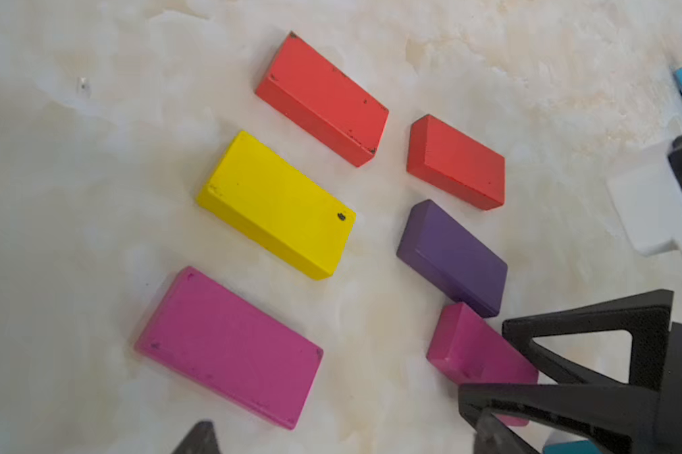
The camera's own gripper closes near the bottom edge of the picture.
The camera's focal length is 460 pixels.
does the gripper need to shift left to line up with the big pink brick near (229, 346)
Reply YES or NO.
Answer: YES
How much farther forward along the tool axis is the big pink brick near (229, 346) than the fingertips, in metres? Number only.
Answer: 0.054
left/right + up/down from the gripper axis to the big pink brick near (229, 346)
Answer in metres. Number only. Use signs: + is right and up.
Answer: [-0.041, -0.026]
